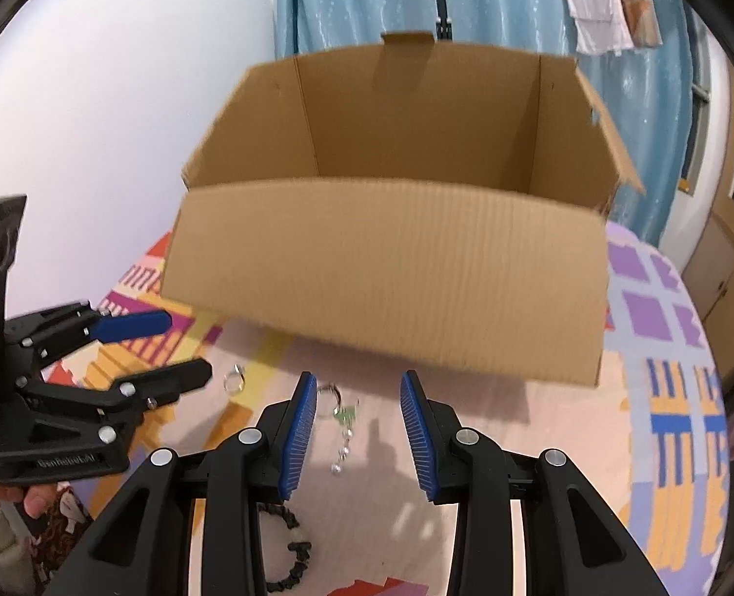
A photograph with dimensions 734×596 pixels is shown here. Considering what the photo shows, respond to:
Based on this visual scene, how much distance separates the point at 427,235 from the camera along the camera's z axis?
148 millimetres

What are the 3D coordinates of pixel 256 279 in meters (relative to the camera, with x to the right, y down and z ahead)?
(-0.067, -0.011, 0.174)

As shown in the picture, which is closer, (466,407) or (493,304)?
(493,304)

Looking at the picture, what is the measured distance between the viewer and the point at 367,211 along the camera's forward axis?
159 mm

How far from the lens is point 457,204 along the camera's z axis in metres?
0.146

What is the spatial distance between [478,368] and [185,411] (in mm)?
219

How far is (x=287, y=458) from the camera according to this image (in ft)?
0.223

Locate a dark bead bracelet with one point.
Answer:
[290,552]

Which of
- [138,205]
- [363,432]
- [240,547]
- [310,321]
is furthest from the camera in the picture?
[138,205]

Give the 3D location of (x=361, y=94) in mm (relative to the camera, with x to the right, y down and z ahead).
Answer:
(-4, -257, 316)

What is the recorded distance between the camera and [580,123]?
0.493 feet

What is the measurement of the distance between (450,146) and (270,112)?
22.1 cm

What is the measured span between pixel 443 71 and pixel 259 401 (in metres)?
0.384

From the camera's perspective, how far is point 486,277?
138mm

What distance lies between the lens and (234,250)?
183 millimetres

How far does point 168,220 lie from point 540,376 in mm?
1070

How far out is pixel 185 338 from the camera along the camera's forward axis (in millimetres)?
255
